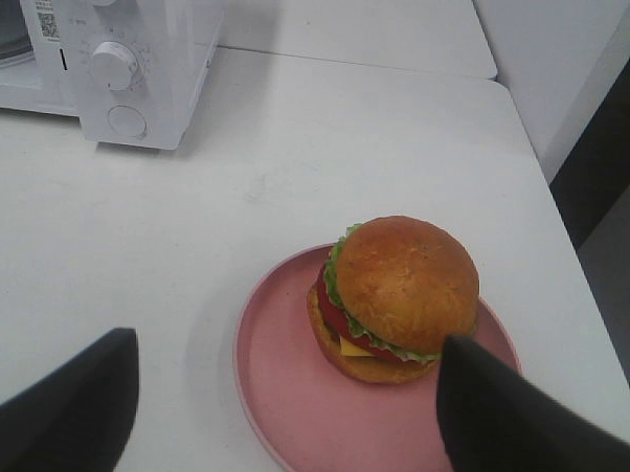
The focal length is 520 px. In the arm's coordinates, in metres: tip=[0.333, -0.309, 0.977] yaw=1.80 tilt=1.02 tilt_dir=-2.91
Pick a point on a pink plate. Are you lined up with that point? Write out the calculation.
Pink plate: at (295, 418)
Where the gripper would land, going straight down: below the image
Offset right in the image ≈ 0.007 m
Offset up in the image ≈ 0.063 m
Image right, in the arm's axes = (cos(yaw), sin(yaw)) = (cos(1.80), sin(1.80)) = (-0.227, 0.974)
Image up, in the arm's axes = (-sin(yaw), cos(yaw)) = (-0.974, -0.227)
Move = offset right · image right + offset up · image up = 0.007 · (-0.227, 0.974) + 0.063 · (-0.974, -0.227) = (-0.063, -0.007) m
Goal = tip + move = (0.333, -0.309) + (-0.063, -0.007) = (0.270, -0.316) m
Length of the move = √((-0.063)² + (-0.007)²) = 0.063 m
Lined up (within 0.02 m)? 0.063 ≥ 0.02, so no
